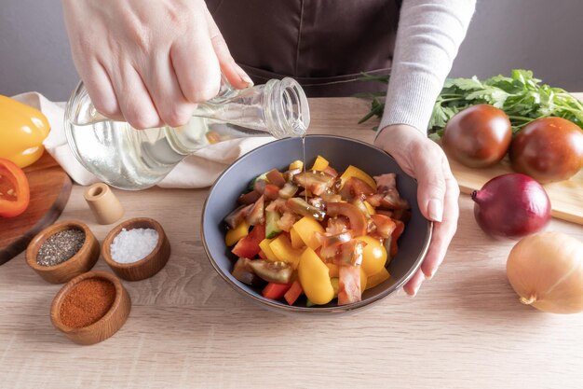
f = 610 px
From the camera, how far is the glass bottle near 175,144, in inches? 20.5 inches
Determine the distance from the glass bottle near 175,144 to the red onion near 511,206. Use inches. 11.8 inches
which one is more distant the small wooden bowl near 101,323 or the white cloth napkin the white cloth napkin
